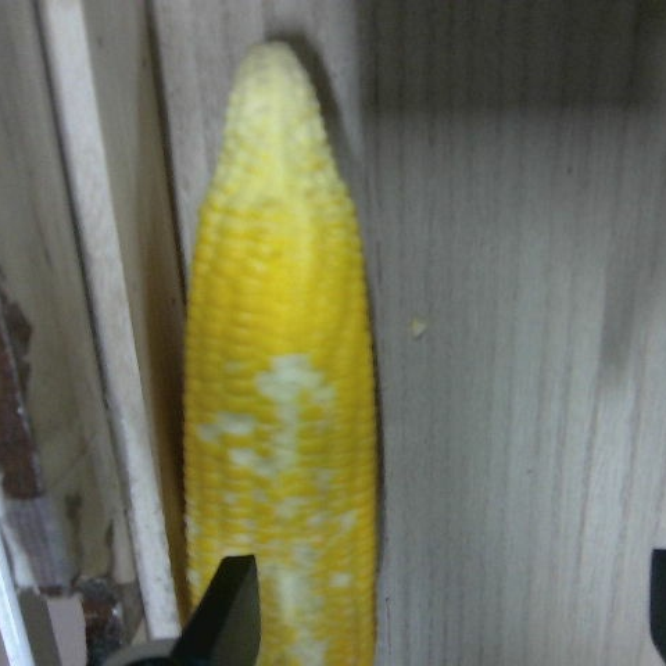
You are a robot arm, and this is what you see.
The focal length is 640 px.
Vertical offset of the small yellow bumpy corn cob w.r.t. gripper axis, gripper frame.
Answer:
up 4.4 centimetres
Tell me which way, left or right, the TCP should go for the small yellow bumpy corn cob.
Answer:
left
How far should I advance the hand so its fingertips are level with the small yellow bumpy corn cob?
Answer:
3.4 centimetres
